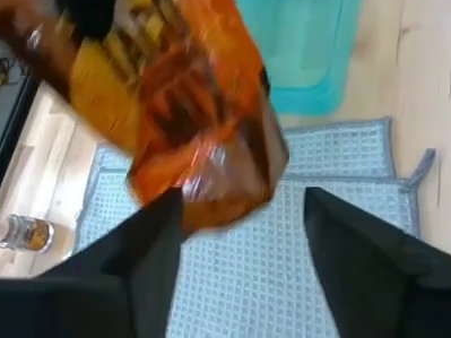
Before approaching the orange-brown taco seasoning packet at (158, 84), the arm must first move 2.8 cm left and 2.9 cm up.
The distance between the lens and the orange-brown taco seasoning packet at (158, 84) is 12.7 cm.
